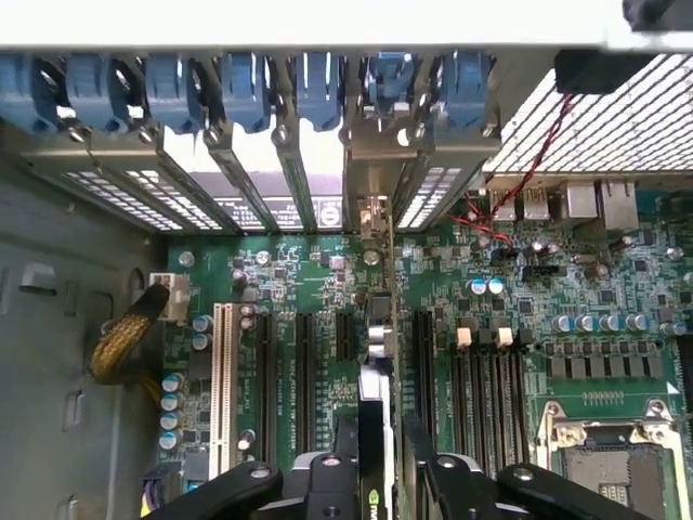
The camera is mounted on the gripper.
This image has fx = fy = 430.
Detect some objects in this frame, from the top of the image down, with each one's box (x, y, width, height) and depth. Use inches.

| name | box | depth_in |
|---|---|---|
| blue plastic clip | [441, 51, 48, 79] | 4.4 |
| blue plastic clip | [297, 52, 44, 80] | 4.4 |
| blue plastic clip | [221, 52, 50, 81] | 4.5 |
| blue plastic clip | [368, 52, 47, 62] | 4.6 |
| blue plastic clip | [145, 54, 60, 80] | 4.5 |
| blue plastic clip | [0, 54, 58, 80] | 4.4 |
| blue plastic clip | [66, 54, 63, 80] | 4.5 |
| green motherboard | [160, 193, 533, 326] | 8.9 |
| white PCI slot | [209, 303, 31, 177] | 8.5 |
| black RAM slot | [413, 311, 23, 134] | 8.7 |
| black RAM slot | [336, 311, 21, 50] | 8.8 |
| black PCIe slot | [296, 313, 20, 141] | 8.8 |
| black PCIe slot | [256, 314, 22, 151] | 8.8 |
| black RAM slot | [677, 335, 16, 97] | 8.9 |
| black RAM slot | [509, 351, 20, 113] | 8.6 |
| black RAM slot | [452, 352, 17, 102] | 8.8 |
| black PCIe slot | [471, 352, 22, 122] | 8.6 |
| black RAM slot | [489, 353, 25, 117] | 8.5 |

